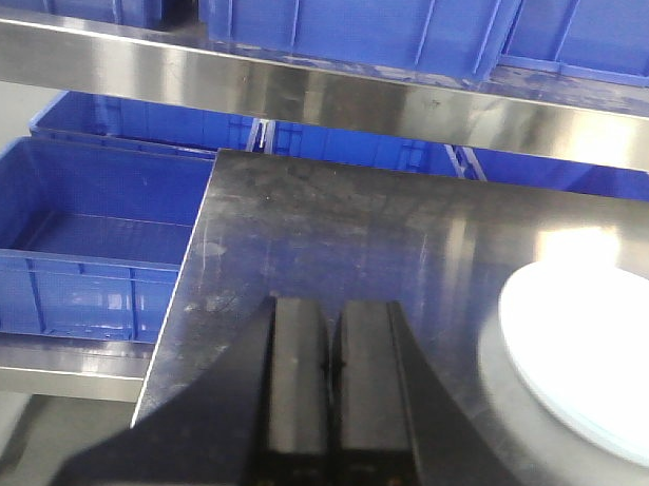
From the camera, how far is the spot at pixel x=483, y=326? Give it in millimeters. 403 millimeters
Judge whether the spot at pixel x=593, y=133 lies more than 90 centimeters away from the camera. nope
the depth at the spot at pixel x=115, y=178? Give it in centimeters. 104.3 centimeters
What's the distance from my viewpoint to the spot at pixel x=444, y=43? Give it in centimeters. 55.1 centimeters
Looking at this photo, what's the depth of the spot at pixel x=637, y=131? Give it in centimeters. 54.4 centimeters
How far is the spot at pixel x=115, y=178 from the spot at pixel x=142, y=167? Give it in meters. 0.066 meters
